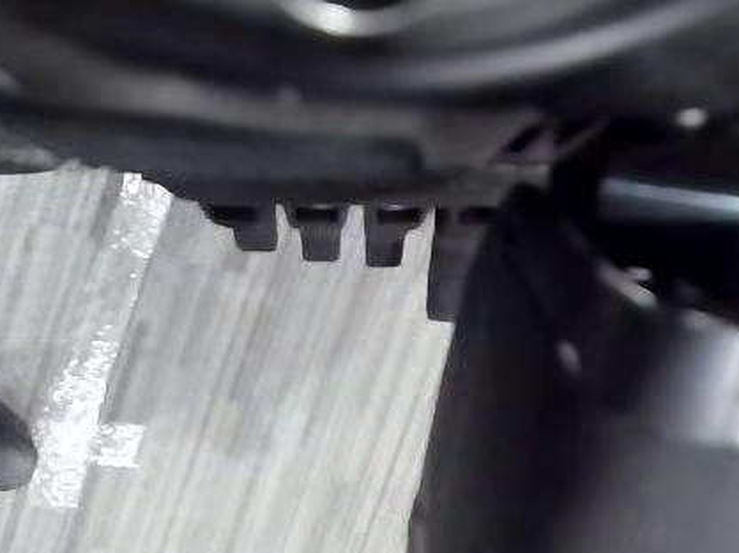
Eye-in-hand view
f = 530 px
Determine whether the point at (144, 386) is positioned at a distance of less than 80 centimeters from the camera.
yep

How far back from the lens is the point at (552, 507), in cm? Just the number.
5.4

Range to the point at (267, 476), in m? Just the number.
0.782

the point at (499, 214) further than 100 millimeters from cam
nope

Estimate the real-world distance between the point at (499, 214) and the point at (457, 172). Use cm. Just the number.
0.8

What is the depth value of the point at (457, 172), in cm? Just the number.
6.8

